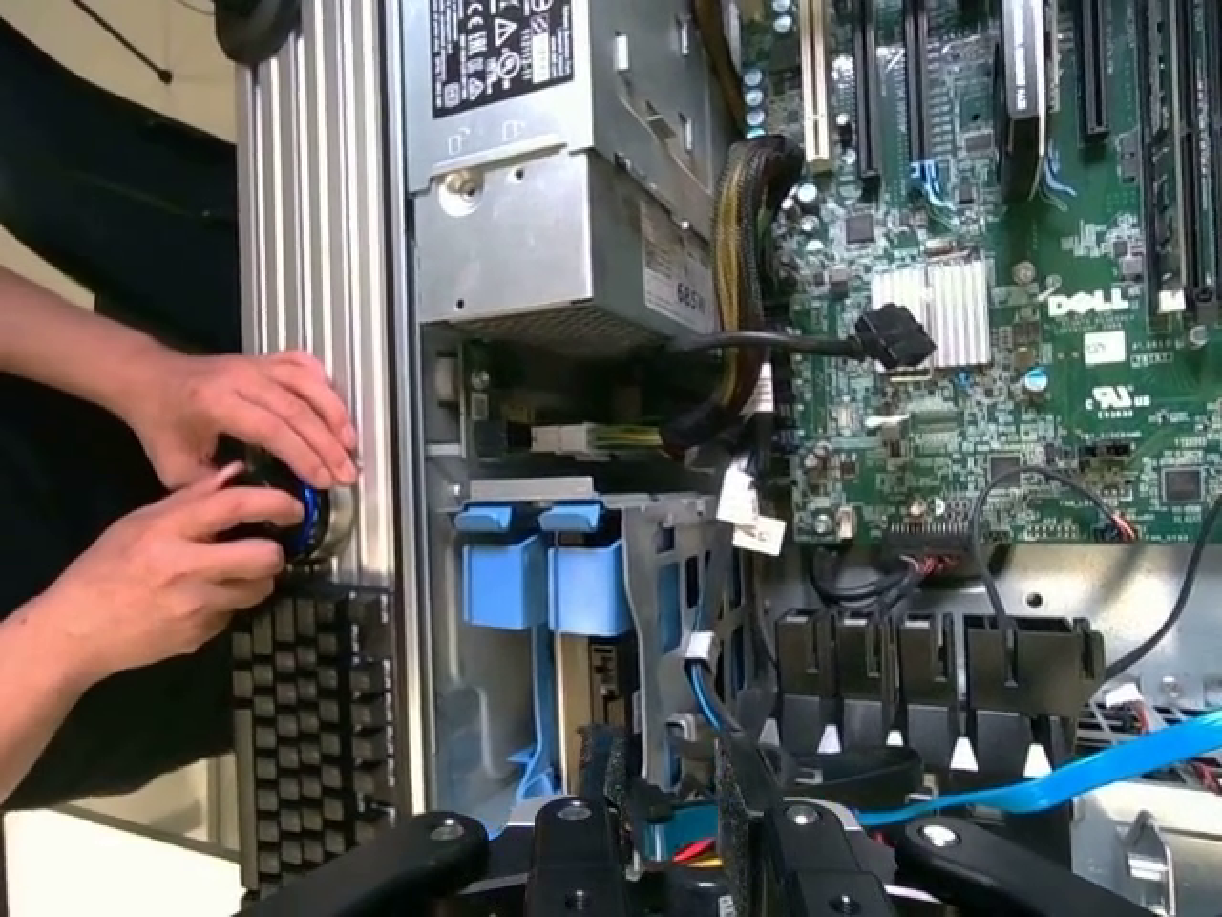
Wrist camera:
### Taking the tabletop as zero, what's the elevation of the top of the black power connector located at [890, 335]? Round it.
Approximately 3 inches.

